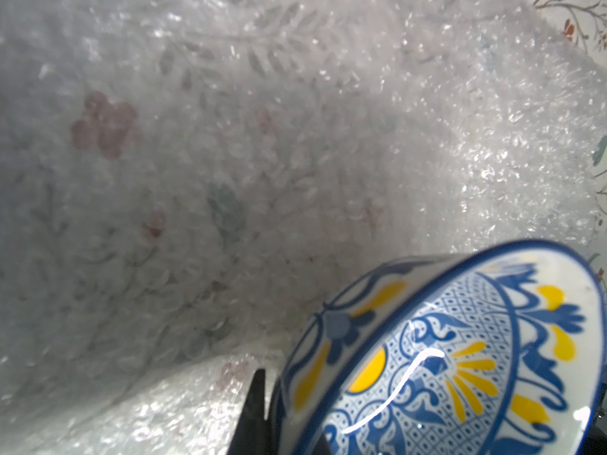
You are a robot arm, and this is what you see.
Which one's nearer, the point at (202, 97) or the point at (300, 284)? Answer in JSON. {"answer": "point at (202, 97)"}
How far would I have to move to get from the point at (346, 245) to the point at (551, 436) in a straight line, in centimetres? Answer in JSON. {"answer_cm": 9.6}
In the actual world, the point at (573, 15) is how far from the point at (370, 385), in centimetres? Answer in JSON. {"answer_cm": 22.4}
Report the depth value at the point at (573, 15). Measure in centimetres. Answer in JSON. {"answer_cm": 17.8}
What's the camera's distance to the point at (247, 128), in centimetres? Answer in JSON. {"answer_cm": 9.4}
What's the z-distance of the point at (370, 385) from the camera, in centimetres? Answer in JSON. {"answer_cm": 12.2}
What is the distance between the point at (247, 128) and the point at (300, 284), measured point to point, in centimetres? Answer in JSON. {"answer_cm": 6.2}
